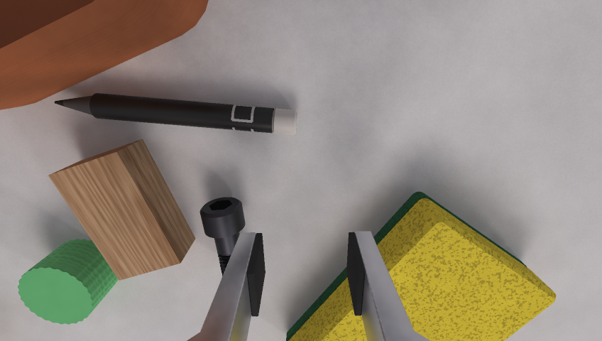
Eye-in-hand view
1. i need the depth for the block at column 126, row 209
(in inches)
4.9in
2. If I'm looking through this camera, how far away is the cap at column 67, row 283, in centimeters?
13.4cm
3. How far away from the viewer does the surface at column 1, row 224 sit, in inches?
5.9in
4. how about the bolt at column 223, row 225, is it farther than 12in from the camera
nope
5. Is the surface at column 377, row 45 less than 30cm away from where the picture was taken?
yep
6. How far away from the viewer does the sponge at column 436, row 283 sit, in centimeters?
12.7cm
